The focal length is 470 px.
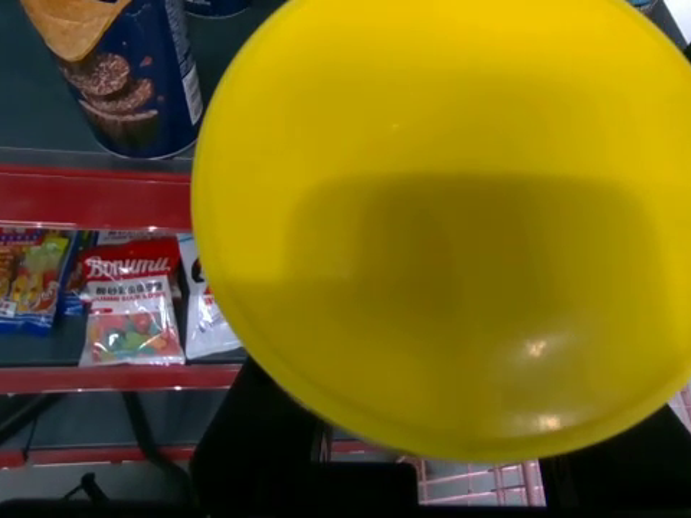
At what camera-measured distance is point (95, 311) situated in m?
0.662

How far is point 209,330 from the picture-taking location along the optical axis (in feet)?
2.195

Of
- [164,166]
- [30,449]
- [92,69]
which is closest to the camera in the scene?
[92,69]

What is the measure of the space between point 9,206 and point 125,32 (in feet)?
0.487

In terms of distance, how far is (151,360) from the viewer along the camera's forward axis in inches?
25.93

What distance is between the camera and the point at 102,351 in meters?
0.654

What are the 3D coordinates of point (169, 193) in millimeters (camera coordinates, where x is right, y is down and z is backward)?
(-106, -39, -295)

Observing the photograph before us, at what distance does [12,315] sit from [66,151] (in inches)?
18.09

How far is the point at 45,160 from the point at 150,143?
0.069 m

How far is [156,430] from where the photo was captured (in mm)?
993

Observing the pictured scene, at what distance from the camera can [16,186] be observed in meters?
0.291

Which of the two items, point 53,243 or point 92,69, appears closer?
point 92,69

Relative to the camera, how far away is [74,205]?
298 millimetres

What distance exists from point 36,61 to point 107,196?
0.115 m

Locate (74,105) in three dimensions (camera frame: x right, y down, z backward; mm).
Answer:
(-170, -96, -311)

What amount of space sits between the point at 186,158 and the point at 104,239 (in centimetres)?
48.5

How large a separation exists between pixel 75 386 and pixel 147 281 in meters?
0.172

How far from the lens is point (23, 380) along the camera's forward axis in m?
0.655

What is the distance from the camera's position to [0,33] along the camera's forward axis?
33.6 centimetres

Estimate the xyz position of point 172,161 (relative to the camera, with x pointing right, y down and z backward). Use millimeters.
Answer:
(-103, -57, -290)

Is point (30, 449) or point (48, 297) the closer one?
point (48, 297)

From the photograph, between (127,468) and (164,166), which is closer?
(164,166)

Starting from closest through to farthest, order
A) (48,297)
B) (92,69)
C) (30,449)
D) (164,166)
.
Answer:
(92,69) < (164,166) < (48,297) < (30,449)
